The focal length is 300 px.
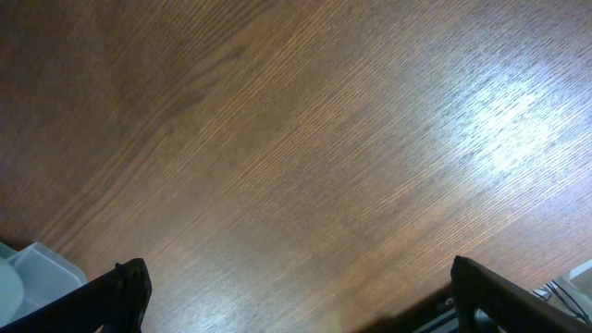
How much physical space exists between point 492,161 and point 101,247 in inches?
15.72

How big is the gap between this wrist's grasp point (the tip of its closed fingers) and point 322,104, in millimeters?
182

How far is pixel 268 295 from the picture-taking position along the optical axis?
0.335m

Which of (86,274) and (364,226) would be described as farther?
(86,274)

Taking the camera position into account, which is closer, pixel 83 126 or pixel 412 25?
pixel 412 25

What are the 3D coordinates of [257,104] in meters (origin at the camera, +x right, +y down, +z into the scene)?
(-0.030, -0.052, 0.256)

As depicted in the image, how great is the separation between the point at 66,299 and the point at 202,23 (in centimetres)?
22.0

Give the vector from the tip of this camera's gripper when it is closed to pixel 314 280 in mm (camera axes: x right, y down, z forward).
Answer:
(23, 90, 230)

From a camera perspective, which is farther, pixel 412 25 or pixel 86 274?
pixel 86 274

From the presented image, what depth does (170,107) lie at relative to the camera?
26.1cm

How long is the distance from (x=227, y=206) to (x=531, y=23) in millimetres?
294

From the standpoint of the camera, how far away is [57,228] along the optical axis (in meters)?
0.314

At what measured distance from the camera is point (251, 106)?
257mm

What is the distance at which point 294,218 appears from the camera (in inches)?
11.67

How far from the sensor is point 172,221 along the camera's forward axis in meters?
0.304

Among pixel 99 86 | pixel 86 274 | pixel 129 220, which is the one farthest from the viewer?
pixel 86 274

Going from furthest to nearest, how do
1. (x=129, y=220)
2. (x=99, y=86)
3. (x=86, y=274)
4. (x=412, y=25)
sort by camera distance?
(x=86, y=274)
(x=129, y=220)
(x=99, y=86)
(x=412, y=25)

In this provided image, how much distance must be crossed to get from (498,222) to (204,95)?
11.75 inches

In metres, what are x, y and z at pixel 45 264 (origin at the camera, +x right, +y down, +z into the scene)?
(-0.263, 0.105, 0.315)

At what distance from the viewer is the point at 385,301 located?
33.1cm

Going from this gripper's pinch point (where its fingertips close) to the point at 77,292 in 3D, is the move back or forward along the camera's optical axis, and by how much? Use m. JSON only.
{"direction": "back", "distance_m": 0.024}

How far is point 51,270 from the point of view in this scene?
0.317 metres

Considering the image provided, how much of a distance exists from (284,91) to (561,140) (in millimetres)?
241

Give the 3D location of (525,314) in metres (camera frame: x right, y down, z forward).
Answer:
(0.051, 0.032, 0.065)

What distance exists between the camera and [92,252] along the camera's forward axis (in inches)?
12.74

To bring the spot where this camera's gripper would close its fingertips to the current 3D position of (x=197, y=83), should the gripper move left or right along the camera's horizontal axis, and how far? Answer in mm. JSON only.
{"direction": "left", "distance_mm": 80}

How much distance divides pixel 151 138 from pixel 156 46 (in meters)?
0.080
